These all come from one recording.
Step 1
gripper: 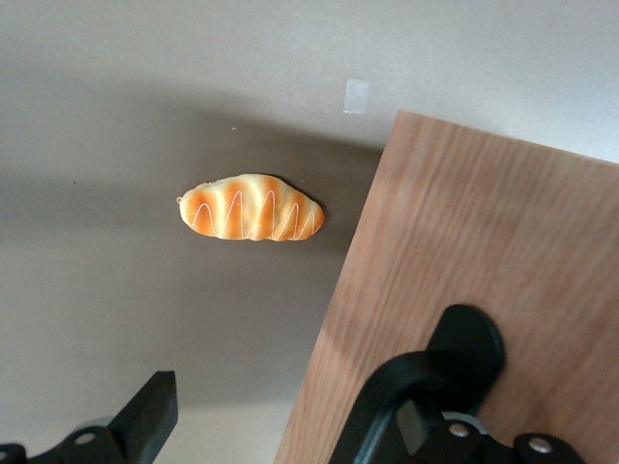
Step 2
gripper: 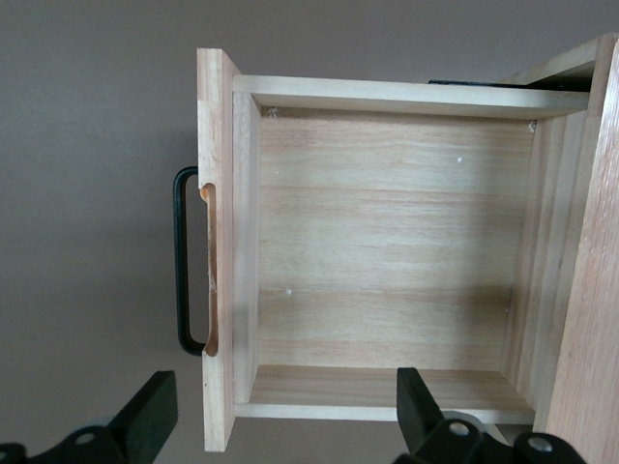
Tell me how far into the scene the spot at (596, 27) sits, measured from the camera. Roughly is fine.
533 mm
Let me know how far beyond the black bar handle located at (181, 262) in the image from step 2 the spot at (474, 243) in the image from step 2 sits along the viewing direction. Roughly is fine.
54 mm
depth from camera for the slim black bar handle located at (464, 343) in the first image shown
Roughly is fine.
133 mm
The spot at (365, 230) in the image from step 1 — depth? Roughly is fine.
201 mm
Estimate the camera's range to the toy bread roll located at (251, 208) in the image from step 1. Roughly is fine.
329 mm
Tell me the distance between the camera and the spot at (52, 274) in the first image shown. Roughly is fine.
333 mm
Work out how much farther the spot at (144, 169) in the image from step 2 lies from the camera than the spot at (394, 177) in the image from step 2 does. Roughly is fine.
208 mm
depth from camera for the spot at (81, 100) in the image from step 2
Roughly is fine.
546 mm
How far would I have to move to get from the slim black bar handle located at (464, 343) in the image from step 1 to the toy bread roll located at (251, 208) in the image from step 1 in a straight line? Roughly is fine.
233 mm
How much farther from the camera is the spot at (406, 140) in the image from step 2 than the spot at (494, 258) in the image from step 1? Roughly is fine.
222 mm
